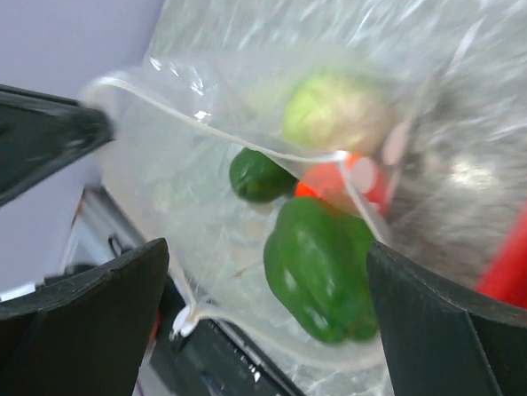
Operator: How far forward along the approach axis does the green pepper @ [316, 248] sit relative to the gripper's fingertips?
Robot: 3.1 centimeters along the approach axis.
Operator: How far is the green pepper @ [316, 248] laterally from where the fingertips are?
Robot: My estimate is 2.8 centimeters to the right.
